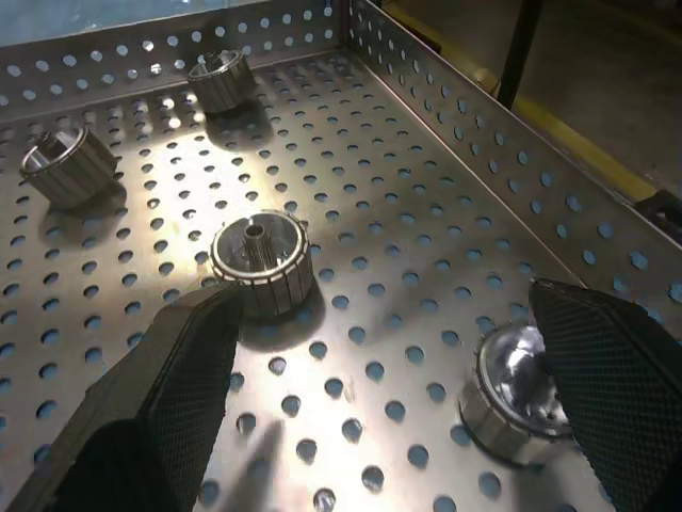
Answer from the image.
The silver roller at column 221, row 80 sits 226 millimetres from the camera.
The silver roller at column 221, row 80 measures 33 millimetres across.
